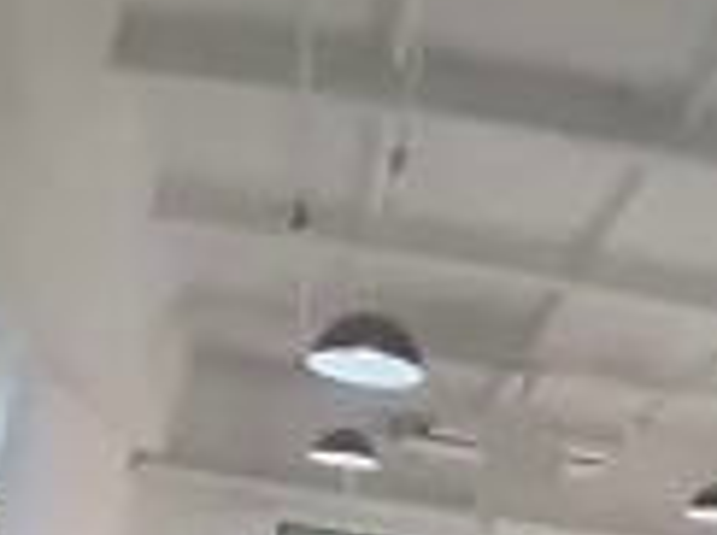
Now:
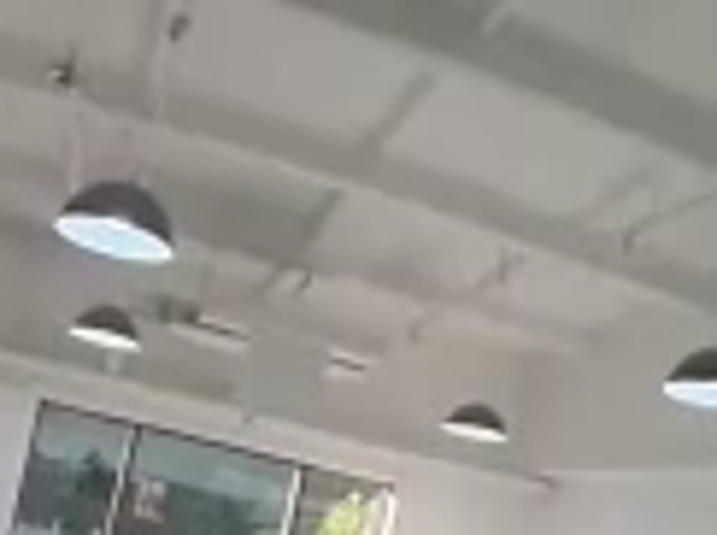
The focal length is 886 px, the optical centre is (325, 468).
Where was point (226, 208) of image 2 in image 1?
[449, 321]
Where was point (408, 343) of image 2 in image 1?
[640, 432]
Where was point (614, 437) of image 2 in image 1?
out of view
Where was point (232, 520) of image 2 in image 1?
out of view
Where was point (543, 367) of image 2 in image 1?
out of view
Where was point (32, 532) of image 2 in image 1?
out of view
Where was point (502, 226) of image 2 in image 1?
out of view
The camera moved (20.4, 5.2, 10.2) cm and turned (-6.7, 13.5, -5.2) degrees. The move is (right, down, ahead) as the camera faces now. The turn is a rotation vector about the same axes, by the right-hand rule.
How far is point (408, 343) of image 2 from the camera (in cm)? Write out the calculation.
Same point in image 1: (640, 432)
Lens distortion: too large to triangulate
Depth ≈ 719.6 cm
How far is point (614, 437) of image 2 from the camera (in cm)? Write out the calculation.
Same point in image 1: out of view, so can't triangulate
Depth ≈ 623.0 cm
